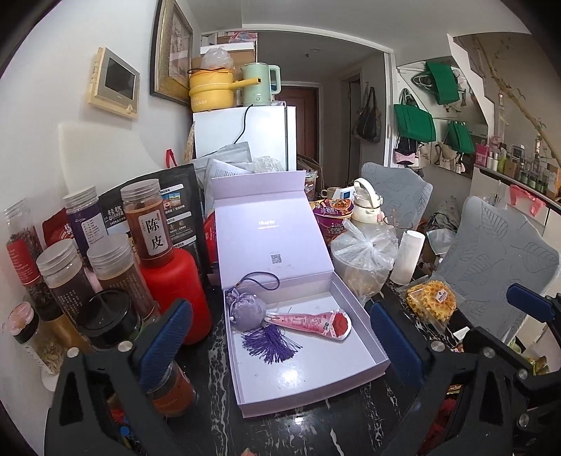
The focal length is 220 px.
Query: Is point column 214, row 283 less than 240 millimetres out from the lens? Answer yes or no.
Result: no
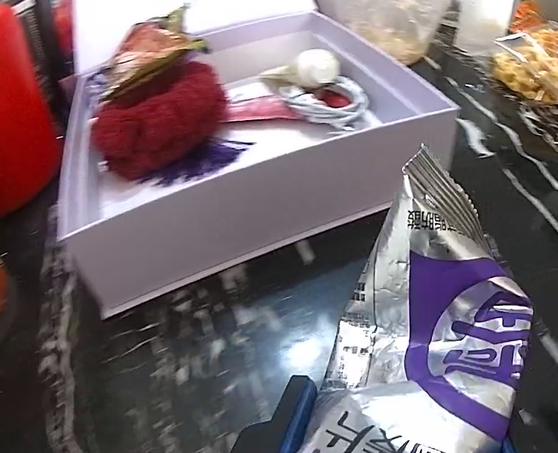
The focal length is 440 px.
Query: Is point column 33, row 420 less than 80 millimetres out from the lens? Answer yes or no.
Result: no
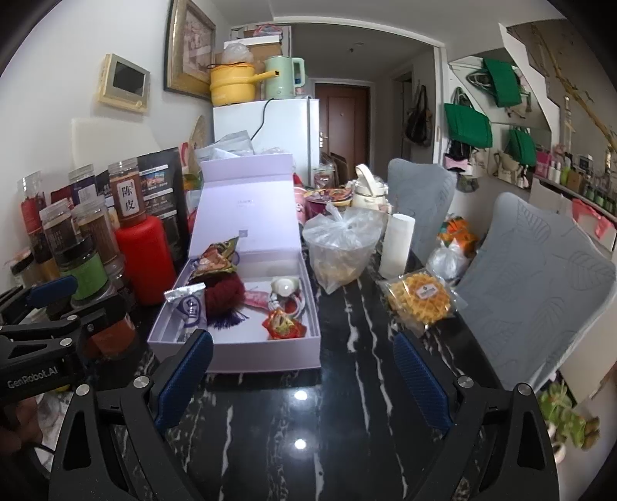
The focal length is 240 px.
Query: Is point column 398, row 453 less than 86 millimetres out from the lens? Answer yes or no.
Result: no
